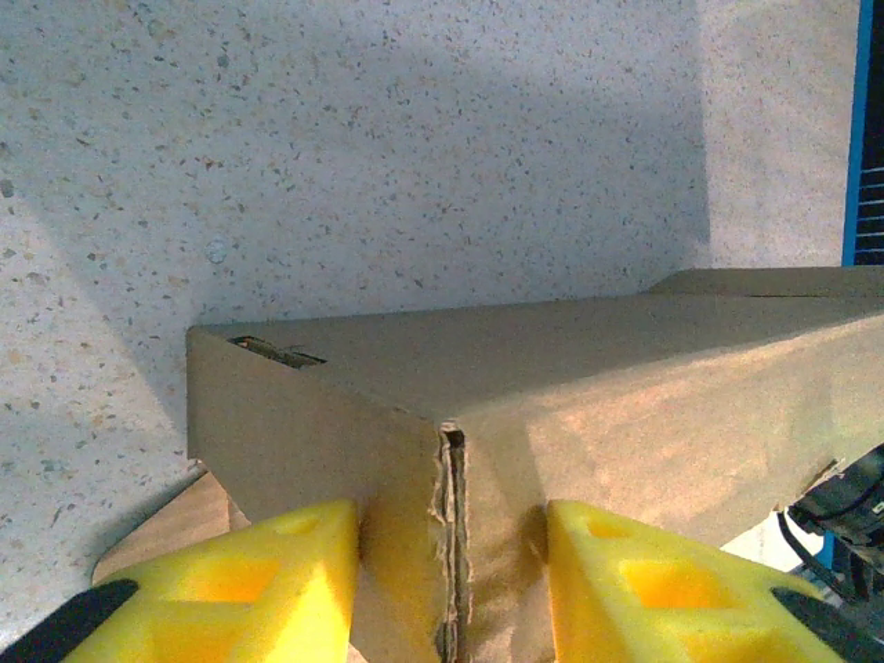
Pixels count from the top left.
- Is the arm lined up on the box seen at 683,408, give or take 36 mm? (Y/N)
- N
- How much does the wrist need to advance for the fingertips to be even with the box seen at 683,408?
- About 3.1 cm
